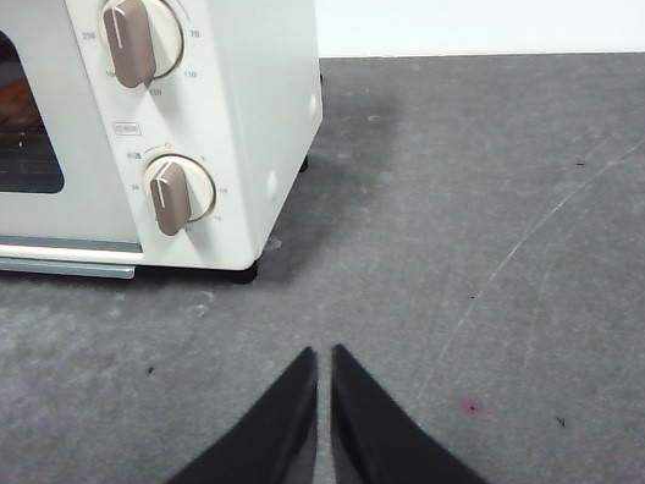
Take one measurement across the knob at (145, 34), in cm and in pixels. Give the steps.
True size ≈ 2.9 cm
Edges: (108, 46), (178, 24)
Size in the image = √((178 - 108)² + (46 - 24)²) = 73 px
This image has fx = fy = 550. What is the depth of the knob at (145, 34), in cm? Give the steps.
Distance from the camera = focal length × true size / size in the image = 550 × 2.9 / 73 = 21.8 cm
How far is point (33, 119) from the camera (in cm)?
27.5
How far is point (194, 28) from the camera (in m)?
0.229
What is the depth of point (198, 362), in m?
0.285
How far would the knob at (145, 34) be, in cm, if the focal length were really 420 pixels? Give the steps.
Distance from the camera = focal length × true size / size in the image = 420 × 2.9 / 73 = 16.7 cm
